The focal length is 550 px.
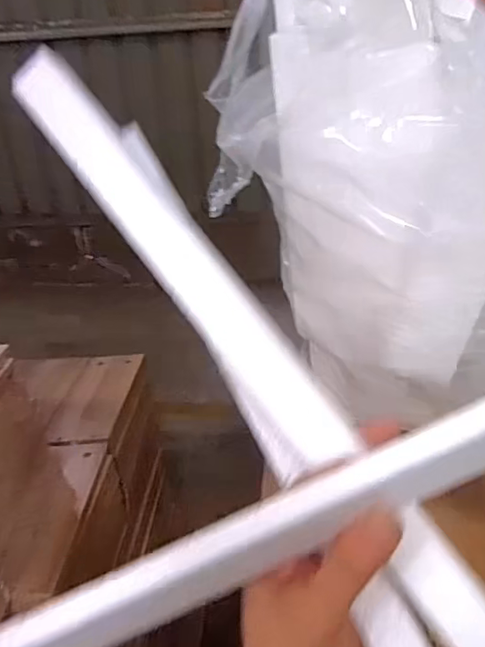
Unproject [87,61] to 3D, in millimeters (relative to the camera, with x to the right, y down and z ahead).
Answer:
(-206, -350, 746)

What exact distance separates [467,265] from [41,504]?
2.442ft

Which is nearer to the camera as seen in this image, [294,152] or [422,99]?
[422,99]

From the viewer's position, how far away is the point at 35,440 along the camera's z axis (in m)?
0.848

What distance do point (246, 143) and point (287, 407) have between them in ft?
0.526

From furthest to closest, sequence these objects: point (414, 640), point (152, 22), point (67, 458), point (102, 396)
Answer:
point (102, 396), point (67, 458), point (152, 22), point (414, 640)

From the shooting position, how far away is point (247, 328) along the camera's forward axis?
0.264m

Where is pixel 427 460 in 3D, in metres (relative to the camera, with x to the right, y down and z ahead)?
(0.070, 0.052, 0.206)

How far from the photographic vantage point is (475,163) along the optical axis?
27.3 cm

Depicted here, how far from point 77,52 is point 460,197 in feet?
2.076

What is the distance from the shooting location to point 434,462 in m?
0.208

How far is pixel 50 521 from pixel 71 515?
0.038 metres

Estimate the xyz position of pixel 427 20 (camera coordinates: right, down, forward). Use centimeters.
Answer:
(9.6, -15.8, 28.3)

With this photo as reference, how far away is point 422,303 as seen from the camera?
1.042 ft

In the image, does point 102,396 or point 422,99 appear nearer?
point 422,99

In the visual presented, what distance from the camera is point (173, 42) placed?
28.86 inches

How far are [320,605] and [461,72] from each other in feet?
0.827

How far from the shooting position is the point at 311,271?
1.214ft

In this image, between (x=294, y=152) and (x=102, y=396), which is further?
(x=102, y=396)

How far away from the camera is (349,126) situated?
0.289 metres

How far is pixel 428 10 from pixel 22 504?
786mm

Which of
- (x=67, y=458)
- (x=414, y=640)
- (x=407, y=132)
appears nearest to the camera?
(x=414, y=640)

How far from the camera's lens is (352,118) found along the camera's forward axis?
288 millimetres
